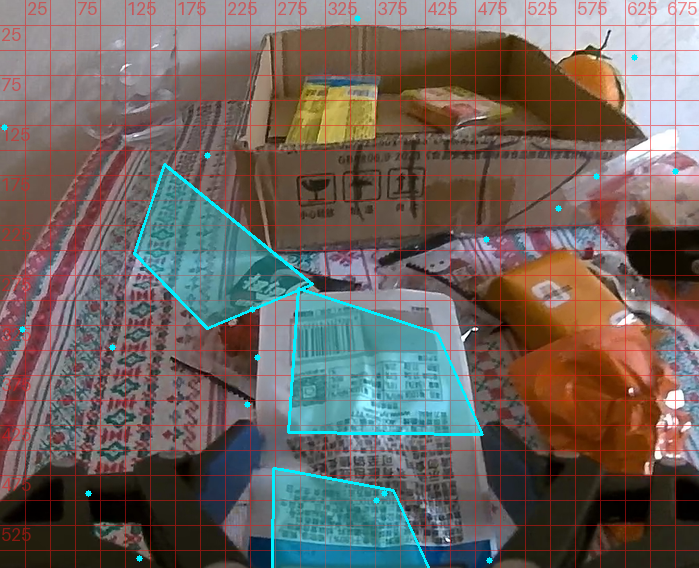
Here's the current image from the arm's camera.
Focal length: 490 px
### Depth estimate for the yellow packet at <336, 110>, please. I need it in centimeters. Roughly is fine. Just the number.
37

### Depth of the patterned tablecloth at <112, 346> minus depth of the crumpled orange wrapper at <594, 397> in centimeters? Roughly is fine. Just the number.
6

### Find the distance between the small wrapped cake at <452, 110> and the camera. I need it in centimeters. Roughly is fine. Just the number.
36

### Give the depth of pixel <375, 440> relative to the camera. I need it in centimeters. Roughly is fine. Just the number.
15

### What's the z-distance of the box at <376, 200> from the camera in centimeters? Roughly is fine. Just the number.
27

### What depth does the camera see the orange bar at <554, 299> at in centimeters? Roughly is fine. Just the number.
22

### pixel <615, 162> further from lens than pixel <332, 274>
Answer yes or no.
No

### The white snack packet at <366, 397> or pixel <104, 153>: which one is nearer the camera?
white snack packet at <366, 397>

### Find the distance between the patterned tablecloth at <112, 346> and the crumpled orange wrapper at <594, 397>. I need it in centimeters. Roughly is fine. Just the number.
24

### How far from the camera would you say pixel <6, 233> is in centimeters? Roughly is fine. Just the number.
53

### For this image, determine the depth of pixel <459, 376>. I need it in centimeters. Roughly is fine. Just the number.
16

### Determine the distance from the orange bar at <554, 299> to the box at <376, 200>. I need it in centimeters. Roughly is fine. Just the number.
11

